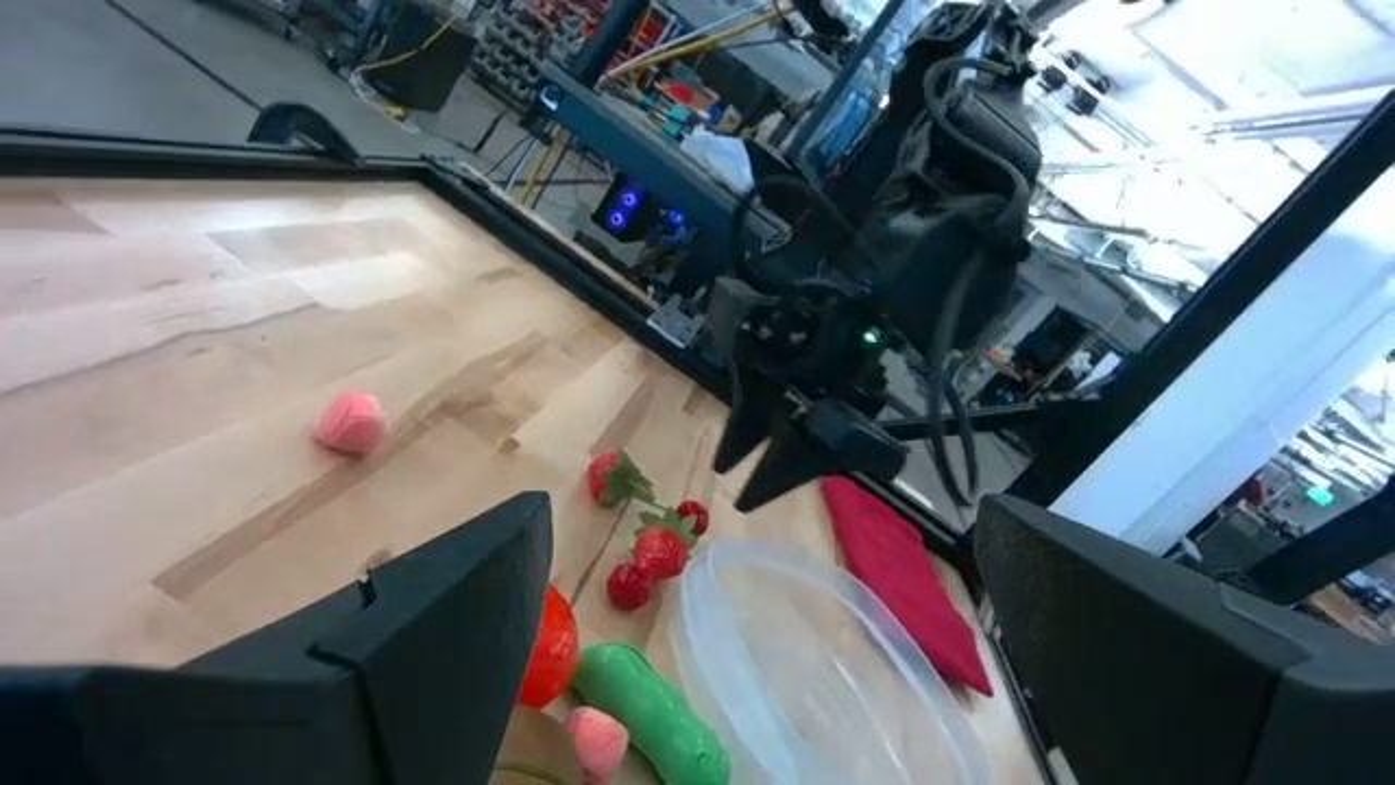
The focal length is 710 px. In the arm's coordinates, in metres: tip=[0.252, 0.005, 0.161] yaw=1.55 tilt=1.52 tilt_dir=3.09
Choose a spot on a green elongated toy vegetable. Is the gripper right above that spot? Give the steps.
Green elongated toy vegetable: pixel (617, 683)
Going straight down, the gripper lands: below the image
Gap right in the image ≈ 0.066 m
Gap up in the image ≈ 0.156 m
Image right, in the arm's axes = (cos(yaw), sin(yaw)) = (cos(1.55), sin(1.55)) = (0.021, 1.000)
Image up, in the arm's axes = (-sin(yaw), cos(yaw)) = (-1.000, 0.021)
Move = gap right × image right + gap up × image up = 0.066 × (0.021, 1.000) + 0.156 × (-1.000, 0.021) = (-0.155, 0.069) m
New position = tip + move = (0.252, 0.005) + (-0.155, 0.069) = (0.097, 0.074) m
Length of the move = √((-0.155)² + 0.069²) = 0.170 m
Lined up (within 0.02 m)? 0.170 ≥ 0.02, so no
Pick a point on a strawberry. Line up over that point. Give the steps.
Strawberry: pixel (626, 585)
Going straight down, the gripper lands: below the image
Gap right in the image ≈ 0.066 m
Gap up in the image ≈ 0.240 m
Image right, in the arm's axes = (cos(yaw), sin(yaw)) = (cos(1.55), sin(1.55)) = (0.021, 1.000)
Image up, in the arm's axes = (-sin(yaw), cos(yaw)) = (-1.000, 0.021)
Move = gap right × image right + gap up × image up = 0.066 × (0.021, 1.000) + 0.240 × (-1.000, 0.021) = (-0.239, 0.071) m
New position = tip + move = (0.252, 0.005) + (-0.239, 0.071) = (0.013, 0.076) m
Length of the move = √((-0.239)² + 0.071²) = 0.249 m
Lined up to begin with (within 0.02 m)? 0.249 ≥ 0.02, so no
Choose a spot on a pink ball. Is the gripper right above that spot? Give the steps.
Pink ball: pixel (352, 428)
Going straight down, the gripper lands: below the image
Gap right in the image ≈ -0.107 m
Gap up in the image ≈ 0.241 m
Image right, in the arm's axes = (cos(yaw), sin(yaw)) = (cos(1.55), sin(1.55)) = (0.021, 1.000)
Image up, in the arm's axes = (-sin(yaw), cos(yaw)) = (-1.000, 0.021)
Move = gap right × image right + gap up × image up = -0.107 × (0.021, 1.000) + 0.241 × (-1.000, 0.021) = (-0.243, -0.102) m
New position = tip + move = (0.252, 0.005) + (-0.243, -0.102) = (0.009, -0.097) m
Length of the move = √((-0.243)² + (-0.102)²) = 0.264 m
Lined up (within 0.02 m)? 0.264 ≥ 0.02, so no
